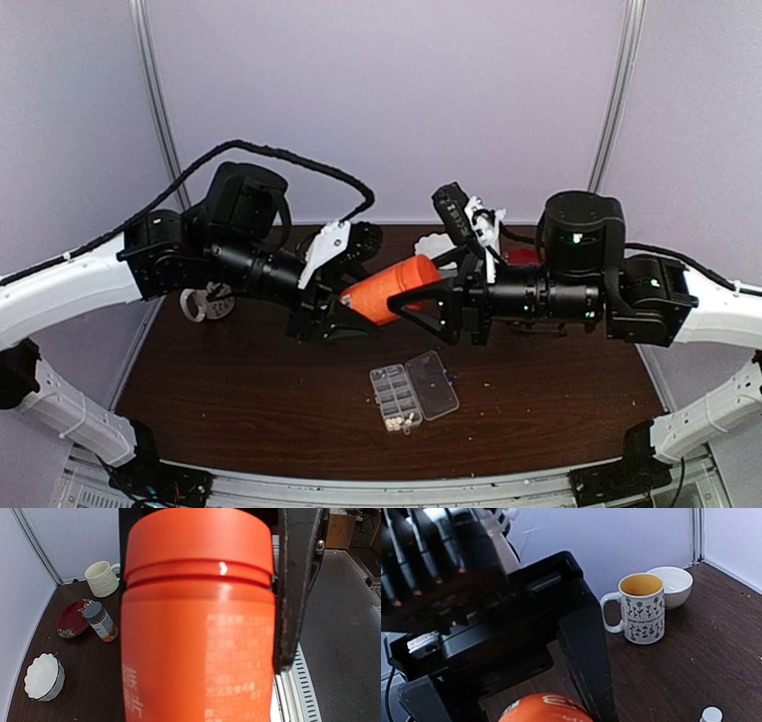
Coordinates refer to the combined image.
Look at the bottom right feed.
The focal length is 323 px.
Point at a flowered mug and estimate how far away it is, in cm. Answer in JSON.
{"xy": [641, 608], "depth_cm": 56.9}
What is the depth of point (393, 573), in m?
0.06
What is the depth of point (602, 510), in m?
0.72
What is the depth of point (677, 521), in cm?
81.5
